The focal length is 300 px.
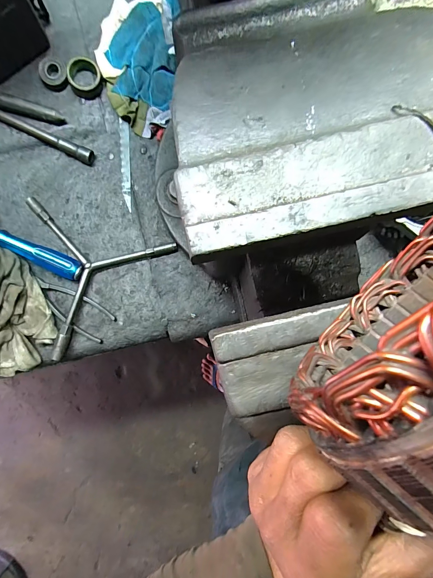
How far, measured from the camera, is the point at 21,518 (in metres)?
1.203

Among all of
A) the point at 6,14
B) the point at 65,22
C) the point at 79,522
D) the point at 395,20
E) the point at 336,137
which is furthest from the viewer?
the point at 79,522

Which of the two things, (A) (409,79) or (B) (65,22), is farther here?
(B) (65,22)

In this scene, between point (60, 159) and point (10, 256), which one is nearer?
point (10, 256)

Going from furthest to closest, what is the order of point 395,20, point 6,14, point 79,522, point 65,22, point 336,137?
point 79,522 > point 65,22 > point 6,14 > point 395,20 > point 336,137

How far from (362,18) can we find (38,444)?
5.138ft

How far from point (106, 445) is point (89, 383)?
29.6cm

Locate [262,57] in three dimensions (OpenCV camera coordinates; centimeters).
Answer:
(2.6, -12.9, 19.4)

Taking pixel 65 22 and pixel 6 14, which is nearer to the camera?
pixel 6 14

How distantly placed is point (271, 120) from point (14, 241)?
14.25 inches

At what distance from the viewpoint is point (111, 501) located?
4.025 feet

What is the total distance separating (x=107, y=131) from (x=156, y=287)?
21.8cm

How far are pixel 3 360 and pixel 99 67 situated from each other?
1.336 ft

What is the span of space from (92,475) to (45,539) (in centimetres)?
34.5

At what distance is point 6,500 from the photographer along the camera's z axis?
1197 mm

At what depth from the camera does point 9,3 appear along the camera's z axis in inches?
14.02

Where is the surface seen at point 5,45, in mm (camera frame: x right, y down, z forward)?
(-246, -275, 387)

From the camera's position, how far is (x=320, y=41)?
7.80 inches

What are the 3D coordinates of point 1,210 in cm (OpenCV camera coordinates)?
(-29.4, -10.0, 42.2)

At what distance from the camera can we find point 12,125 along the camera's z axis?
41.9 centimetres

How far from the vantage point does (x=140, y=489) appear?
4.083 ft

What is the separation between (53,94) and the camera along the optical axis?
425 mm

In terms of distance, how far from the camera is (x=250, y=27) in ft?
0.830
